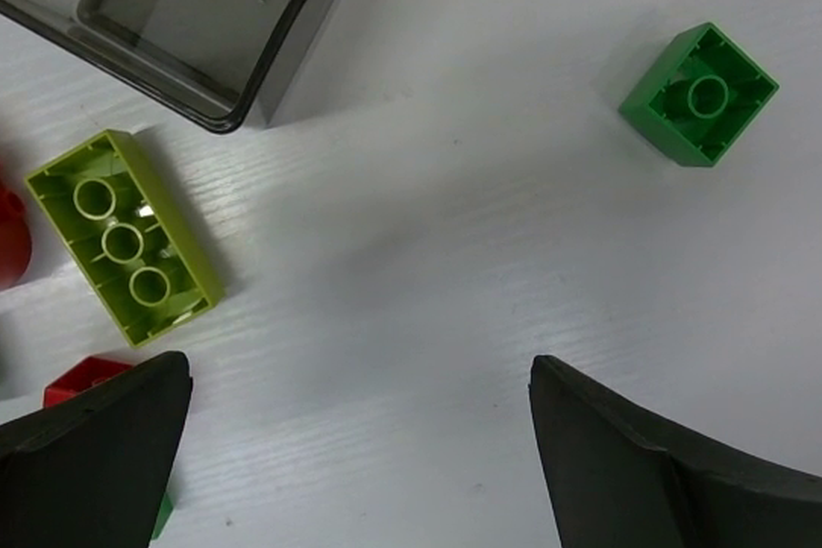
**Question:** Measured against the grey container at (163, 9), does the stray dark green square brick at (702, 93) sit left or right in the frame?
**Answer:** right

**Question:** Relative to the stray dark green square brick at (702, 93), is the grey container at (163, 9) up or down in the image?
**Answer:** up

